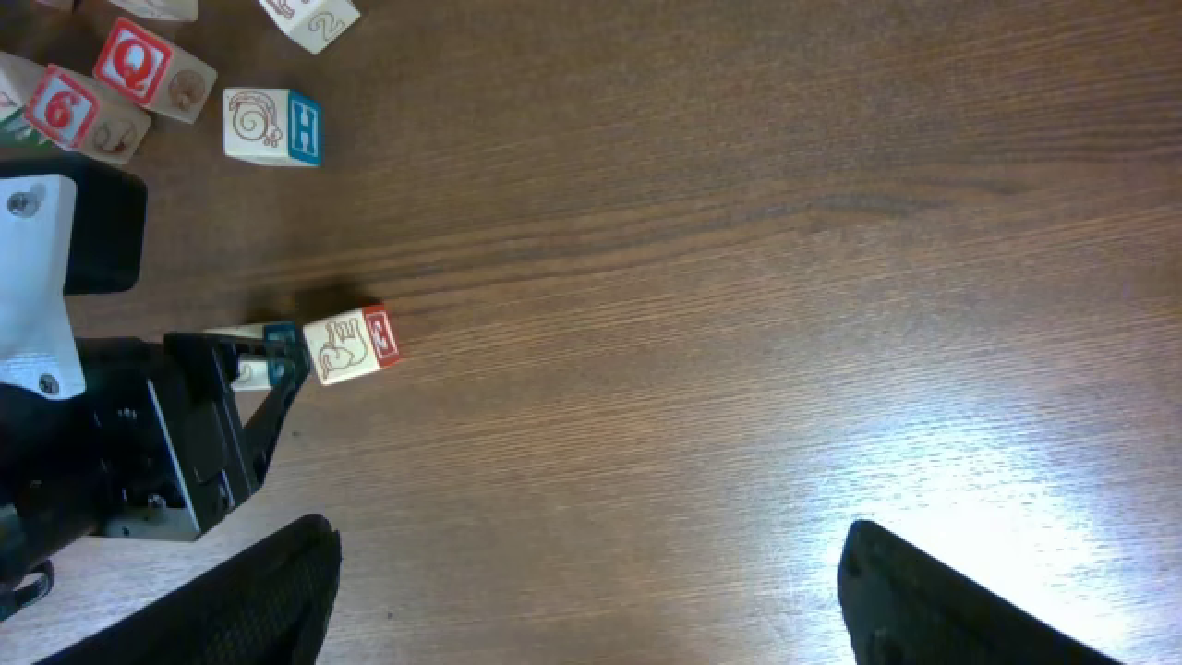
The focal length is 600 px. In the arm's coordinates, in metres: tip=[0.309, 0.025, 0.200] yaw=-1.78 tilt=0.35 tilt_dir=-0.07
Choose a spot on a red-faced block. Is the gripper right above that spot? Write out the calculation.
Red-faced block: pixel (150, 71)
Where the gripper would land: (609, 365)
Offset right in the picture ≈ -0.212 m
Offset up in the picture ≈ 0.139 m
Picture right, in the arm's axes = (cos(yaw), sin(yaw)) = (cos(-1.78), sin(-1.78)) = (-0.208, -0.978)
Picture up, in the arm's axes = (-sin(yaw), cos(yaw)) = (0.978, -0.208)
Move = offset right × picture right + offset up × picture up = -0.212 × (-0.208, -0.978) + 0.139 × (0.978, -0.208) = (0.180, 0.178) m
Goal = tip + move = (0.309, 0.025) + (0.180, 0.178) = (0.489, 0.203) m
Length of the move = √(0.180² + 0.178²) = 0.253 m
Lined up (within 0.02 m)? 0.253 ≥ 0.02, so no
